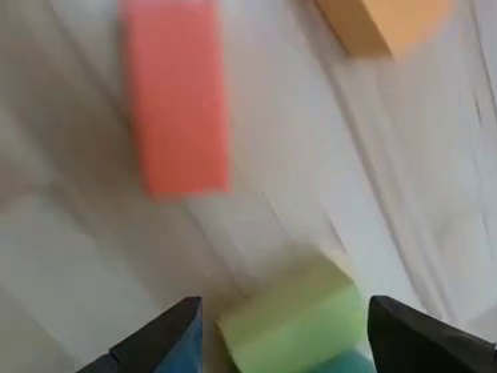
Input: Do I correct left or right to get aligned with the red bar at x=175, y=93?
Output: Left.
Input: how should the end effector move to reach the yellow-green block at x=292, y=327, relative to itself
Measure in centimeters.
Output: Right: 0.7 centimetres, then down: 4.1 centimetres, then forward: 6.0 centimetres.
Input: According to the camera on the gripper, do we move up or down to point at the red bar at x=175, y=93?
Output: Up.
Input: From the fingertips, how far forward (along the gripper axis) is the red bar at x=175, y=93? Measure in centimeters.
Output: 4.7 centimetres.
